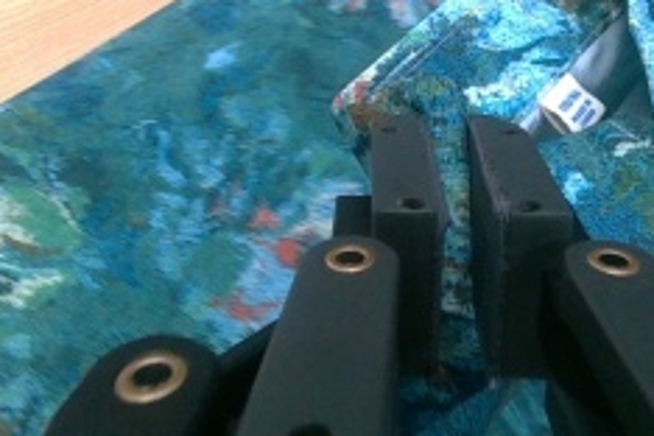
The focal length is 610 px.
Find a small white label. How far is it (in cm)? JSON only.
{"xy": [571, 107], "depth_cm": 13.2}
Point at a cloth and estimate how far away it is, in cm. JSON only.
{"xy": [110, 216], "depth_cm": 15.9}
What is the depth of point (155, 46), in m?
0.18
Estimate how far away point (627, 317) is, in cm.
6.1
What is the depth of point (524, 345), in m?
0.08
